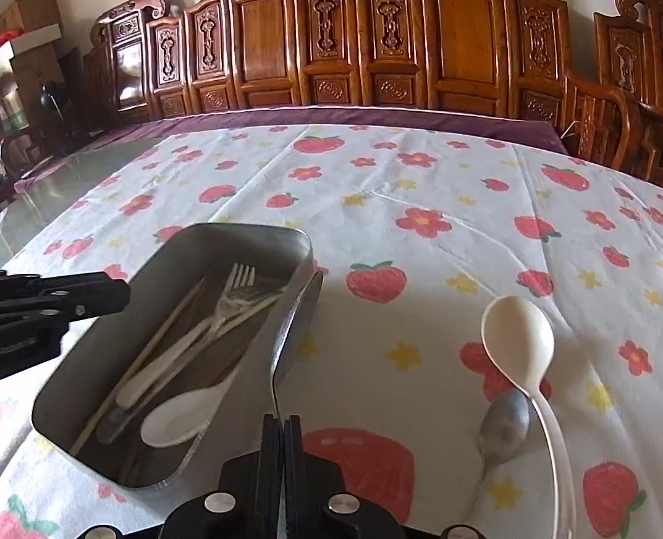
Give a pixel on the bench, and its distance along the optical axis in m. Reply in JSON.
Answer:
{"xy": [466, 39], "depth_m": 1.007}

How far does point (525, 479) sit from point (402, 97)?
1218mm

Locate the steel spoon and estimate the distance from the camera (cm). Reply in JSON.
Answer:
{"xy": [291, 336], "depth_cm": 24.4}

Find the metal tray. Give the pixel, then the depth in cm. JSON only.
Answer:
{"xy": [183, 251], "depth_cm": 30.0}

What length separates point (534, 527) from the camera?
148 millimetres

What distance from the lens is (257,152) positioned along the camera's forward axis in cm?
58.0

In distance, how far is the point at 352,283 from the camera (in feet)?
1.01

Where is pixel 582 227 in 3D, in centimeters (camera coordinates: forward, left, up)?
(36.9, -28.9, 6.1)

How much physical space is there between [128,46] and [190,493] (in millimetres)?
1908

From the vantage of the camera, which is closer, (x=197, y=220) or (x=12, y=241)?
(x=197, y=220)

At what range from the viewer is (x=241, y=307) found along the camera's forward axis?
0.952 feet

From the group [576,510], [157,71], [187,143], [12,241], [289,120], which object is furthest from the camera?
[157,71]

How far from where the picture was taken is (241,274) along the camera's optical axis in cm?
30.4

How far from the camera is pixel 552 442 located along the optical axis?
186 millimetres

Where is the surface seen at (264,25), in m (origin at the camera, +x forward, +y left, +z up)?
(1.193, 0.208, 0.924)

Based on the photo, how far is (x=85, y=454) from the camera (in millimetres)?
184

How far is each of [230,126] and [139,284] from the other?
1035 mm

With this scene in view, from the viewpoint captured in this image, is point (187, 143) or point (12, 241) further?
point (187, 143)

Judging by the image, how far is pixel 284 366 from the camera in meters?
0.24

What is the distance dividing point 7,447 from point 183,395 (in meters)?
0.17
